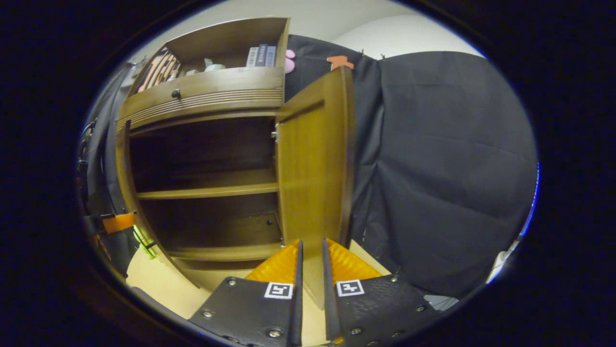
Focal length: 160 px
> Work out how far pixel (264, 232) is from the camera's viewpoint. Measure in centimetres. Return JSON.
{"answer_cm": 60.1}
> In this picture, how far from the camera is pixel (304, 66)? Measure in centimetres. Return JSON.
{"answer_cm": 68.6}
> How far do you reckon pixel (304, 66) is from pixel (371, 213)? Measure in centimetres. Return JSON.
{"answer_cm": 123.8}
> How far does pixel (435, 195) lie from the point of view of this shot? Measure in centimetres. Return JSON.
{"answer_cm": 58.8}
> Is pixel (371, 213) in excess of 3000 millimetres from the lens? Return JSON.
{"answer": false}
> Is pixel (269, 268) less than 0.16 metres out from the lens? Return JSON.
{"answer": true}
